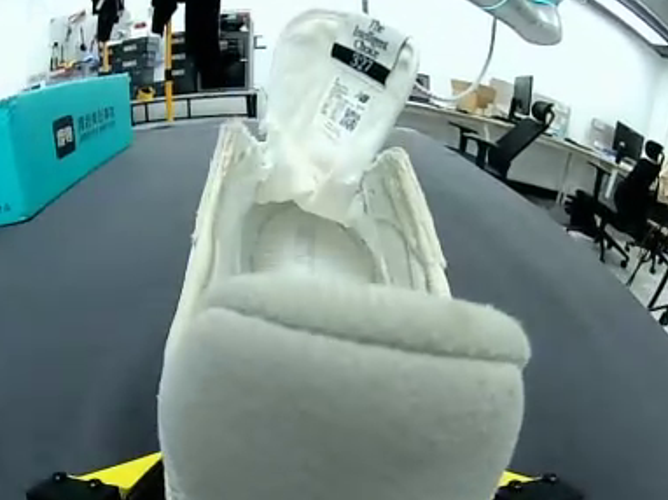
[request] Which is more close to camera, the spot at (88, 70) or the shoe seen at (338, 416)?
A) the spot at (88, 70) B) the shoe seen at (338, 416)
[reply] B
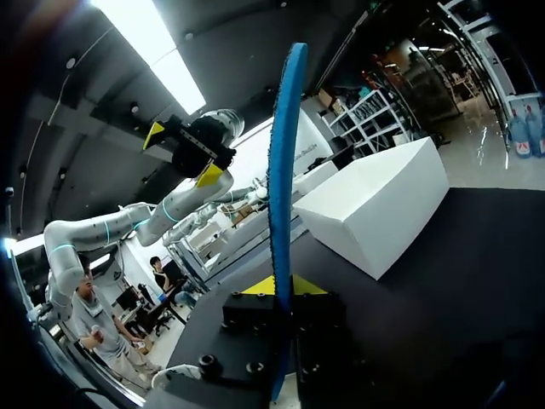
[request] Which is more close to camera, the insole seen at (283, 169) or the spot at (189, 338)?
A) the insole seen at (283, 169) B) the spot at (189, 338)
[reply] A
